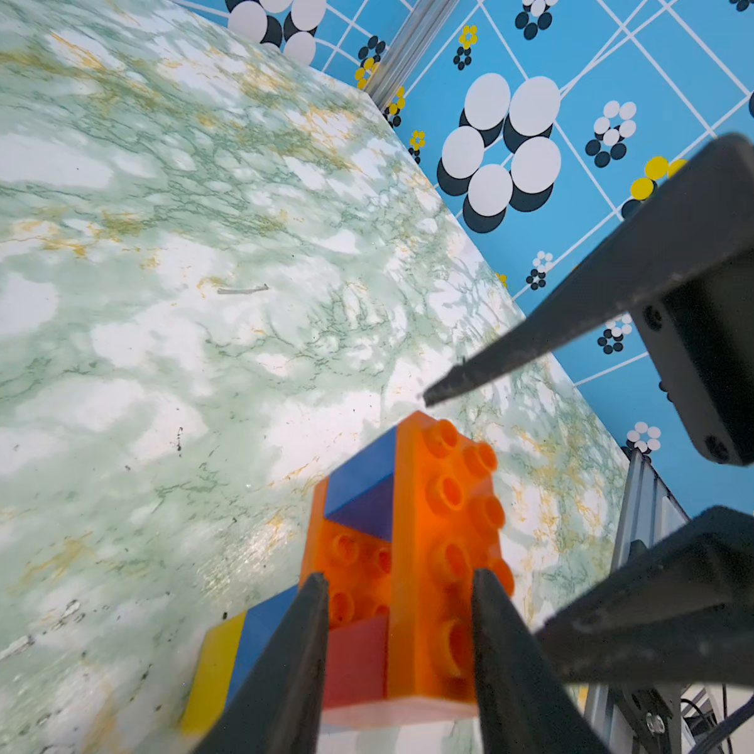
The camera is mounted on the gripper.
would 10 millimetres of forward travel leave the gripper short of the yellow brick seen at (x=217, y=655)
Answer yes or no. Yes.
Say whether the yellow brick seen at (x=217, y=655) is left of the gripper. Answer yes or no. Yes.
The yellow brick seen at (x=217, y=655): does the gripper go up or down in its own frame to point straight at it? Down.
